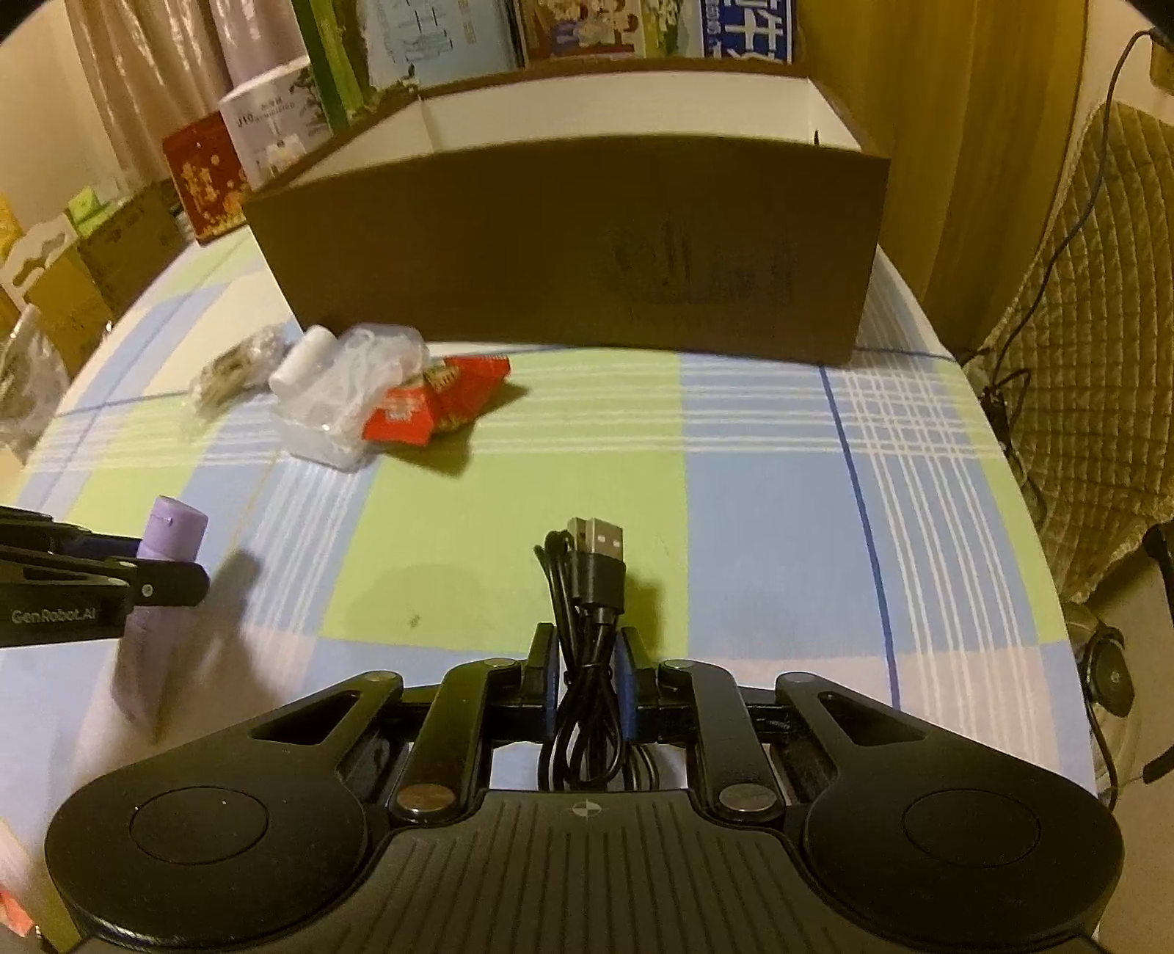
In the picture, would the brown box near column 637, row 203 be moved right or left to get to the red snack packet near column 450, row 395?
Left.
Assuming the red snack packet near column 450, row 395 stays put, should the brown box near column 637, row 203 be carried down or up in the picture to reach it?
Down.
